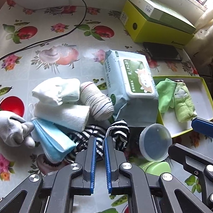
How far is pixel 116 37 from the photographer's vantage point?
0.379 metres

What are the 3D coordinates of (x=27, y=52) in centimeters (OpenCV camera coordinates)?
(-20.7, -14.5, 27.8)

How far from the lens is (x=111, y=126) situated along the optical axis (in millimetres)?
228

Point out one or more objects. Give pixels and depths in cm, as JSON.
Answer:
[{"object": "grey-white sock", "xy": [11, 128], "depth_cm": 16.8}, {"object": "white towel", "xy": [65, 116], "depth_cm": 22.0}, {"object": "black-and-white striped cloth", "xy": [117, 132], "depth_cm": 22.3}, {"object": "rolled white striped sock", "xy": [97, 100], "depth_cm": 23.4}, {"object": "blue cloth", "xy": [53, 137], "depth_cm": 19.8}, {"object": "black case", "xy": [163, 51], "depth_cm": 40.2}]

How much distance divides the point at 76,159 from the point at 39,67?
26.4cm

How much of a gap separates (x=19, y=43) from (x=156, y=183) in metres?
0.418

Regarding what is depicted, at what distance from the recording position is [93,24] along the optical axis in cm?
37.8

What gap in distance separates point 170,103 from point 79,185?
0.314 metres

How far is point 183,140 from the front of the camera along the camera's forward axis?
0.306 m

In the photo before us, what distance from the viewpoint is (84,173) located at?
75 mm

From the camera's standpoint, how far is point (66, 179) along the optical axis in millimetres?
66

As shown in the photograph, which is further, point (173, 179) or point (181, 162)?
point (181, 162)

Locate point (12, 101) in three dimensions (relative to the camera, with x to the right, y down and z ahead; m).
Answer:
(-0.202, -0.011, 0.229)

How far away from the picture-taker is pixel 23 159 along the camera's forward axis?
200mm

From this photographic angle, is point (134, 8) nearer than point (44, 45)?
No

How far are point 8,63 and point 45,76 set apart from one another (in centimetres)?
12.0

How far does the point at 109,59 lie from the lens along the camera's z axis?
0.272 metres

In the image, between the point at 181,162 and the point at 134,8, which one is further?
the point at 134,8
